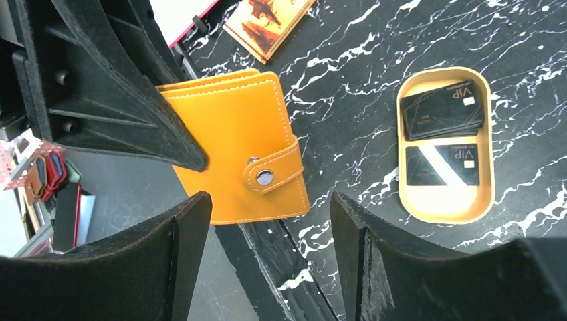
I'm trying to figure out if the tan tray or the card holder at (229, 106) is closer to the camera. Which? the card holder
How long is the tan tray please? 192 mm
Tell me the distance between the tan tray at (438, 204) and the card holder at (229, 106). 334 mm
